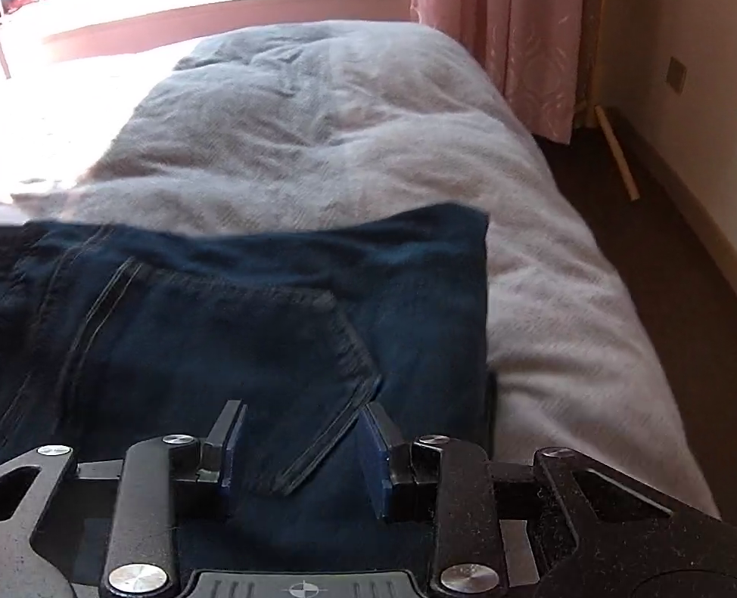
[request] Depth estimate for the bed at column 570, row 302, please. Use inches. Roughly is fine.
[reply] 16 inches
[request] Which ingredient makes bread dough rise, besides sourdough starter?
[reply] Yeast.
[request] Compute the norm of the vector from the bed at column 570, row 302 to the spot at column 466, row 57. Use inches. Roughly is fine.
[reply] 19 inches
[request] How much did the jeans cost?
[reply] Can't tell from the photo.
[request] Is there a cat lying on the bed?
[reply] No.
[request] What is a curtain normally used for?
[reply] It is used to block light and give privacy at a window.
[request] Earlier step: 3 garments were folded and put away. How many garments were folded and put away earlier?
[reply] 3 garments were folded and put away.
